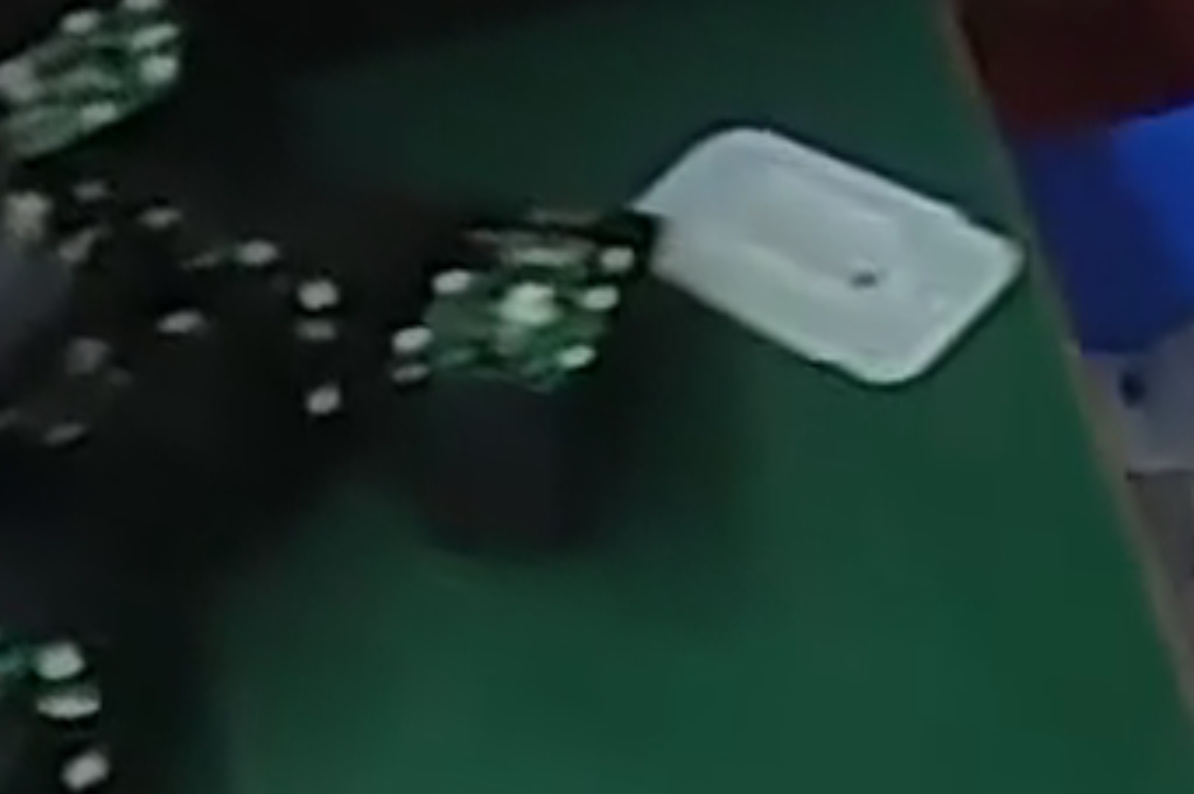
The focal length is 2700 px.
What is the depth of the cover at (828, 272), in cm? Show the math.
Endpoints: (649, 187), (978, 323)
True size ~ 6.8 cm
Size in pixels = sqrt((978 - 649)**2 + (323 - 187)**2) = 356 px
Distance = focal length * true size / size in pixels = 2700 * 6.8 / 356 = 51.6 cm
